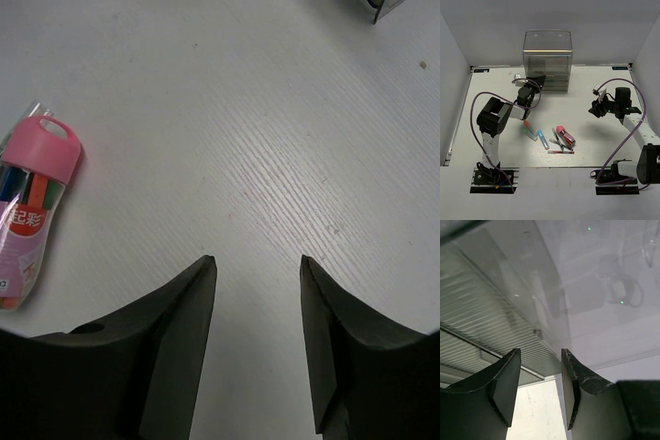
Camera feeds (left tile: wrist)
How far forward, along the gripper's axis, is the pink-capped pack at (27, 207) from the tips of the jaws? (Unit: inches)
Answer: 3.0 in.
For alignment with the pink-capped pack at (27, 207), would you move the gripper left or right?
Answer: Left.
